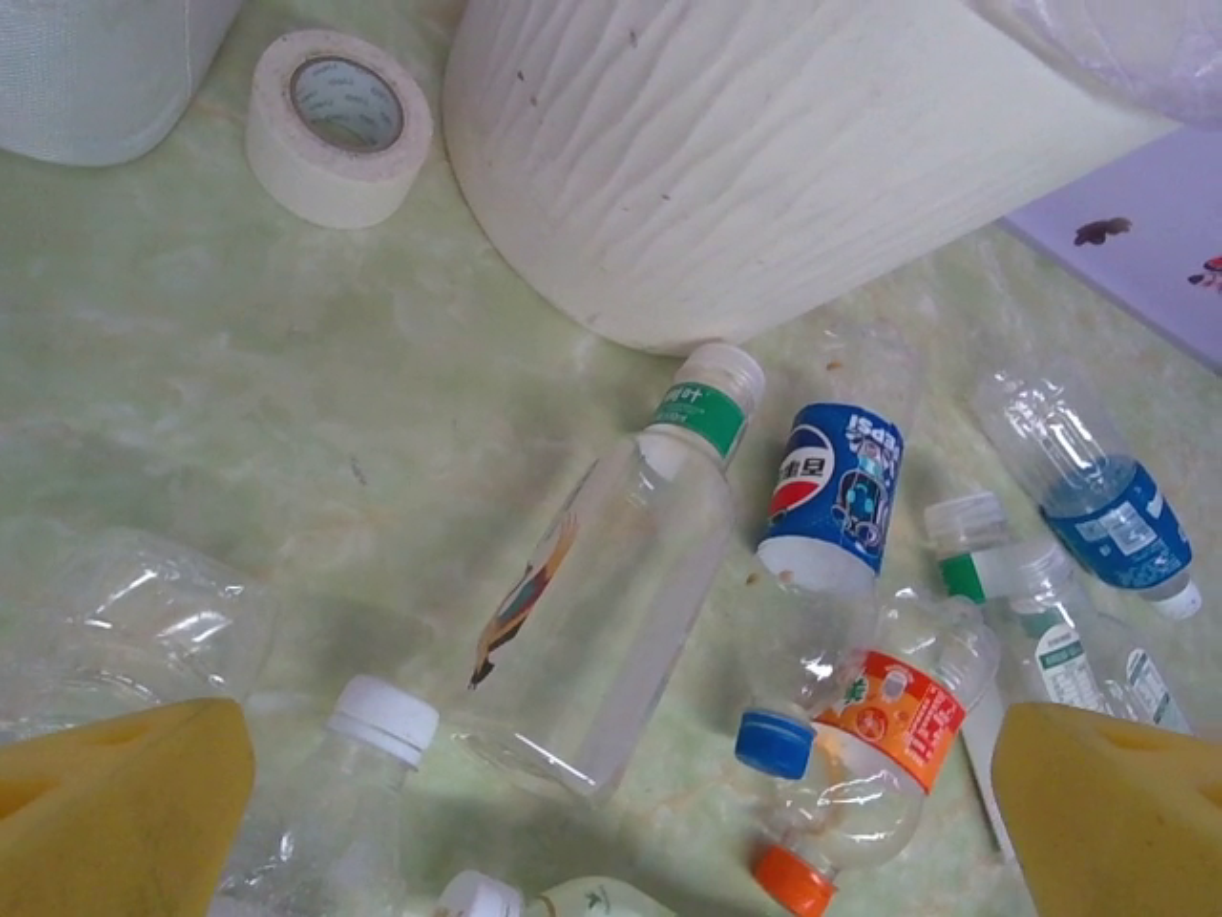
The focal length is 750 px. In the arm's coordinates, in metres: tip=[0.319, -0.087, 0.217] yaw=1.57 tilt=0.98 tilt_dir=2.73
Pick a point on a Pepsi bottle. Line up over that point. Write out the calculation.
Pepsi bottle: at (831, 488)
Where the gripper would land: (345, 711)
Error right in the picture ≈ 0.201 m
Error up in the picture ≈ 0.103 m
Picture right, in the arm's axes = (cos(yaw), sin(yaw)) = (cos(1.57), sin(1.57)) = (0.001, 1.000)
Picture up, in the arm's axes = (-sin(yaw), cos(yaw)) = (-1.000, 0.001)
Move = error right × picture right + error up × picture up = 0.201 × (0.001, 1.000) + 0.103 × (-1.000, 0.001) = (-0.103, 0.201) m
Goal = tip + move = (0.319, -0.087) + (-0.103, 0.201) = (0.216, 0.114) m
Length of the move = √((-0.103)² + 0.201²) = 0.226 m
Lined up before the move (within 0.02 m)? 0.226 ≥ 0.02, so no
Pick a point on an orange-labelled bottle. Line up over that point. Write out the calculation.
Orange-labelled bottle: at (888, 717)
Where the gripper would land: (345, 711)
Error right in the picture ≈ 0.227 m
Error up in the picture ≈ 0.004 m
Picture right, in the arm's axes = (cos(yaw), sin(yaw)) = (cos(1.57), sin(1.57)) = (0.001, 1.000)
Picture up, in the arm's axes = (-sin(yaw), cos(yaw)) = (-1.000, 0.001)
Move = error right × picture right + error up × picture up = 0.227 × (0.001, 1.000) + 0.004 × (-1.000, 0.001) = (-0.004, 0.227) m
Goal = tip + move = (0.319, -0.087) + (-0.004, 0.227) = (0.315, 0.140) m
Length of the move = √((-0.004)² + 0.227²) = 0.227 m
Lined up before the move (within 0.02 m)? 0.227 ≥ 0.02, so no
